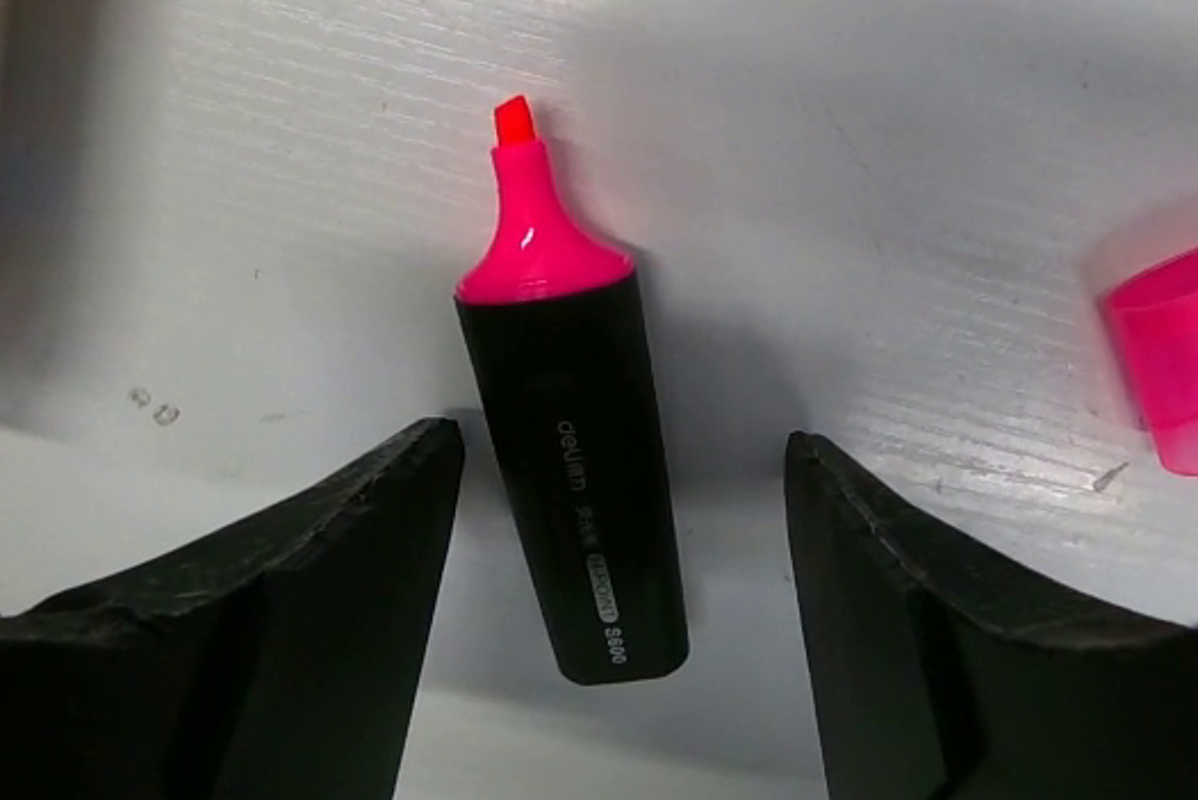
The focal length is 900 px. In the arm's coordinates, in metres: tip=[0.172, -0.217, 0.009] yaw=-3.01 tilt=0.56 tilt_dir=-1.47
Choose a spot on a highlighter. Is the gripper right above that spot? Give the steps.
Highlighter: at (552, 320)
Spot straight below the gripper: (614, 449)
Offset right in the picture: about -0.009 m
Offset up in the picture: about 0.025 m
Picture right, in the arm's axes = (cos(yaw), sin(yaw)) = (cos(-3.01), sin(-3.01)) = (-0.991, -0.131)
Picture up, in the arm's axes = (-sin(yaw), cos(yaw)) = (0.131, -0.991)
Move = offset right * picture right + offset up * picture up = -0.009 * (-0.991, -0.131) + 0.025 * (0.131, -0.991) = (0.012, -0.024) m
Target = tip + move = (0.172, -0.217) + (0.012, -0.024) = (0.184, -0.241) m
Distance to move = sqrt(0.012^2 + (-0.024)^2) = 0.027 m
Lined up (within 0.02 m)? 0.027 >= 0.02, so no
